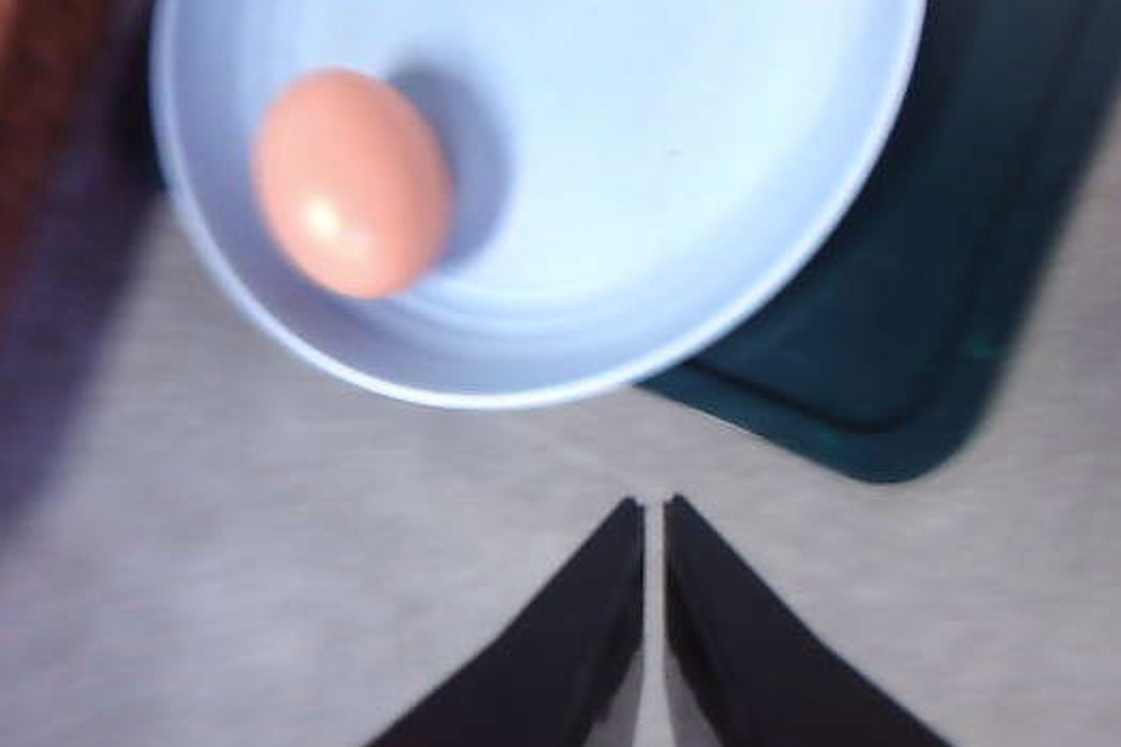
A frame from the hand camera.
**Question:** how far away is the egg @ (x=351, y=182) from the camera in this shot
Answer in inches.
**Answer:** approx. 9.0 inches

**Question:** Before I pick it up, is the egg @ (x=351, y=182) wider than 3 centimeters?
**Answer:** yes

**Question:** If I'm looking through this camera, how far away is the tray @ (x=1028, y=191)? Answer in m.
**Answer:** approx. 0.219 meters

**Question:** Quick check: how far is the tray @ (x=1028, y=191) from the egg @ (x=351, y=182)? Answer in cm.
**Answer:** approx. 15.6 centimeters

